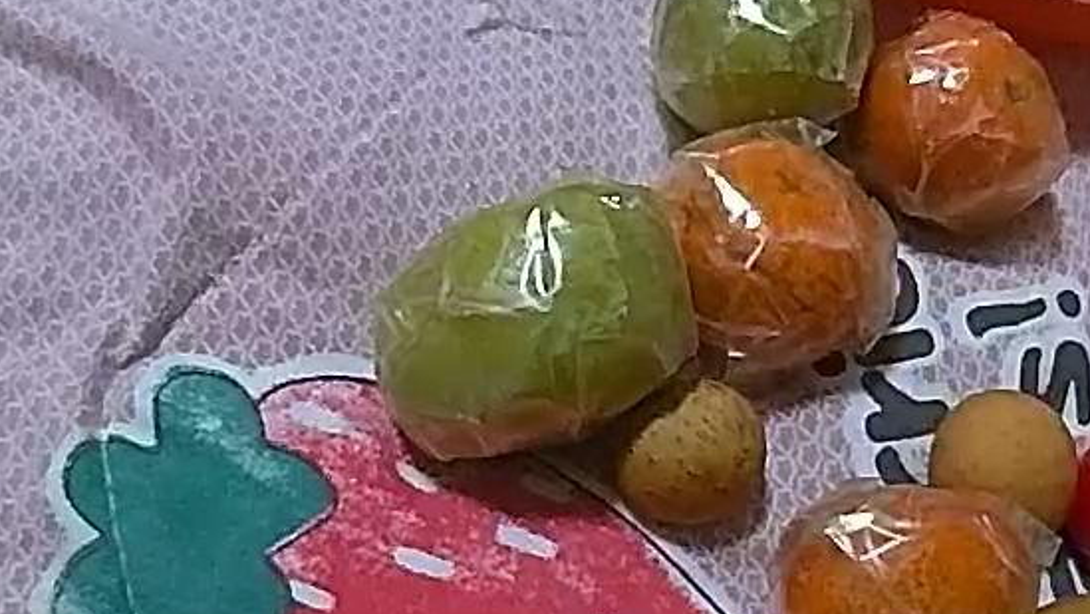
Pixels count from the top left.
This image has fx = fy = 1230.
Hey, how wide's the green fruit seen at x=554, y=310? About 0.048 m.
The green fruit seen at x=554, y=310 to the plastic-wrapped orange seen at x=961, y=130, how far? About 0.090 m.
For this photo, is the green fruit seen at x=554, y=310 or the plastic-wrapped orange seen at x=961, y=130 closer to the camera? The green fruit.
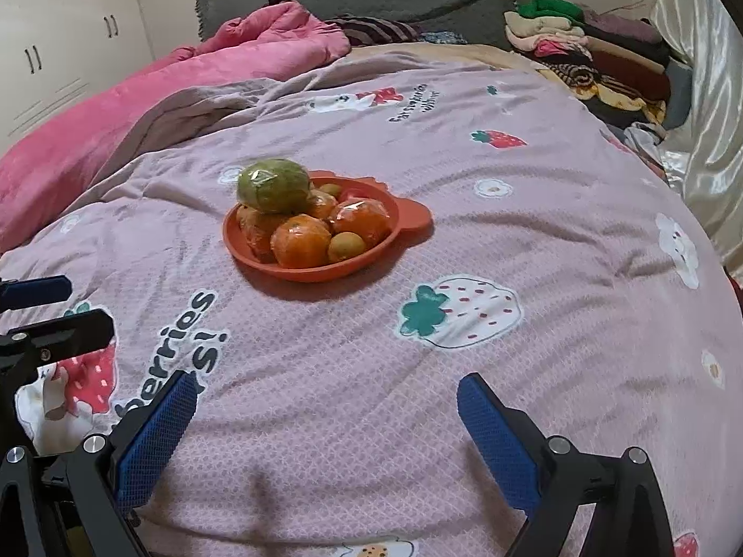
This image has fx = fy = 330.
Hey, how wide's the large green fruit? About 0.053 m.
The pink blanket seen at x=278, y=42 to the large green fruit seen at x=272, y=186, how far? About 0.774 m.
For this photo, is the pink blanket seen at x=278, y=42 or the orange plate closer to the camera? The orange plate.
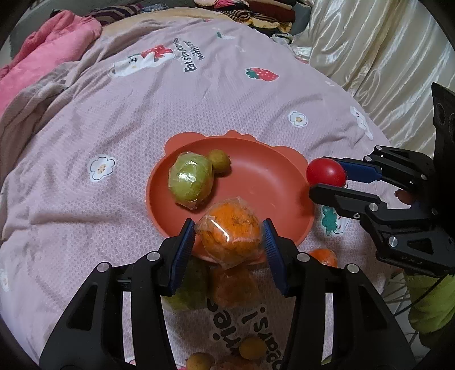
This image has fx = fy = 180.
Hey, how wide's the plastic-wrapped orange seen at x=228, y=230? About 0.038 m.
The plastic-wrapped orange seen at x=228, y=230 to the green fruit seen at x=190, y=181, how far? About 0.062 m.
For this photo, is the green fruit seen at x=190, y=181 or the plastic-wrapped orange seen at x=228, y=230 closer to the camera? The plastic-wrapped orange.
